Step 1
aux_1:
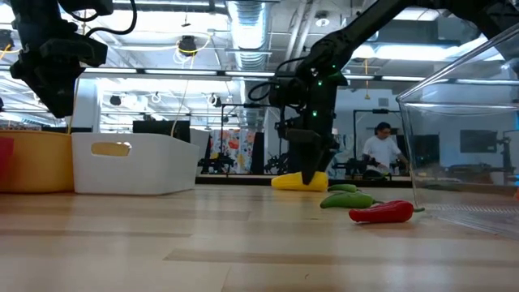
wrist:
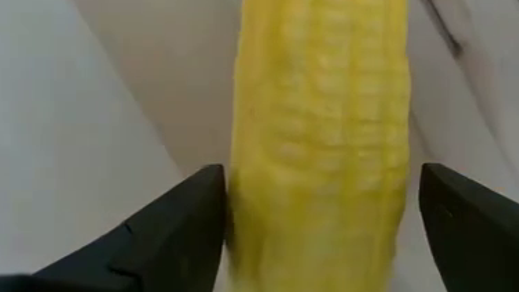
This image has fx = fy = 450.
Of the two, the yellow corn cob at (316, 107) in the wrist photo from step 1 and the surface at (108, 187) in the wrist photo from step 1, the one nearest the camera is the yellow corn cob at (316, 107) in the wrist photo from step 1.
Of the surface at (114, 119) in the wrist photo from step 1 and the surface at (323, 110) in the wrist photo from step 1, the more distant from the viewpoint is the surface at (114, 119) in the wrist photo from step 1.
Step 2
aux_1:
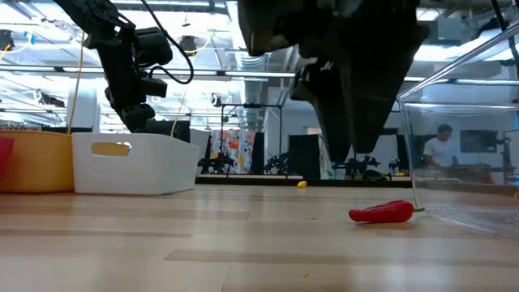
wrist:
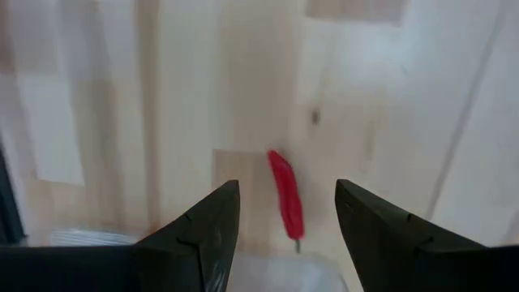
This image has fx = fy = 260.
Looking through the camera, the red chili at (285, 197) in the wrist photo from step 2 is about one hundred fifty-one millimetres away.
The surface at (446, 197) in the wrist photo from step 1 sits ninety millimetres from the camera.
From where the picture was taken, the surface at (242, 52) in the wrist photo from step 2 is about one hundred thirty-seven millimetres away.
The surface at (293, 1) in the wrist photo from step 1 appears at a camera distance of eighty-four millimetres.
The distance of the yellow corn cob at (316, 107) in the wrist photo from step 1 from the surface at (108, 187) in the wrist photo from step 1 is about seventy millimetres.
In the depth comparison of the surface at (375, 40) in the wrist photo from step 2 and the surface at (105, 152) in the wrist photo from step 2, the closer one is the surface at (375, 40) in the wrist photo from step 2.
